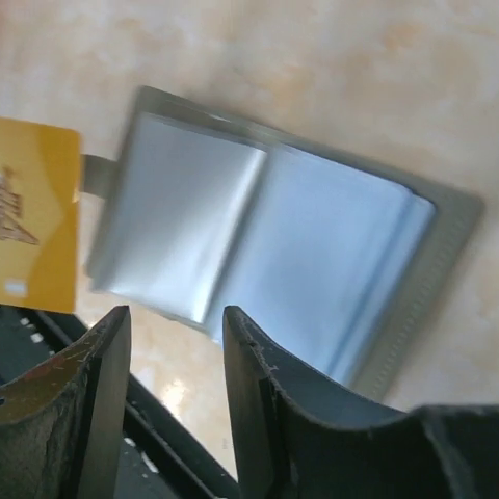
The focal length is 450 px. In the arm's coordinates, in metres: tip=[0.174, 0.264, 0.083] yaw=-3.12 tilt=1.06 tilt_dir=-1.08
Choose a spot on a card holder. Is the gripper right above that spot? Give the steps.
Card holder: at (268, 250)
Spot straight below the gripper: (266, 302)
Offset right in the picture ≈ 0.001 m
Offset up in the picture ≈ 0.023 m
Picture right, in the arm's axes = (cos(yaw), sin(yaw)) = (cos(-3.12), sin(-3.12)) = (-1.000, -0.022)
Picture up, in the arm's axes = (-sin(yaw), cos(yaw)) = (0.022, -1.000)
Move = offset right · picture right + offset up · picture up = 0.001 · (-1.000, -0.022) + 0.023 · (0.022, -1.000) = (0.000, -0.023) m
Goal = tip + move = (0.174, 0.264) + (0.000, -0.023) = (0.174, 0.241) m
Length of the move = √(0.000² + (-0.023)²) = 0.023 m
Lined up (within 0.02 m)? 0.023 ≥ 0.02, so no
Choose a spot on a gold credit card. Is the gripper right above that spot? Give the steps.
Gold credit card: at (11, 225)
Spot straight below the gripper: (266, 302)
Offset right in the picture ≈ -0.063 m
Offset up in the picture ≈ 0.030 m
Picture right, in the arm's axes = (cos(yaw), sin(yaw)) = (cos(-3.12), sin(-3.12)) = (-1.000, -0.022)
Picture up, in the arm's axes = (-sin(yaw), cos(yaw)) = (0.022, -1.000)
Move = offset right · picture right + offset up · picture up = -0.063 · (-1.000, -0.022) + 0.030 · (0.022, -1.000) = (0.064, -0.029) m
Goal = tip + move = (0.174, 0.264) + (0.064, -0.029) = (0.238, 0.235) m
Length of the move = √(0.064² + (-0.029)²) = 0.070 m
Lined up (within 0.02 m)? 0.070 ≥ 0.02, so no
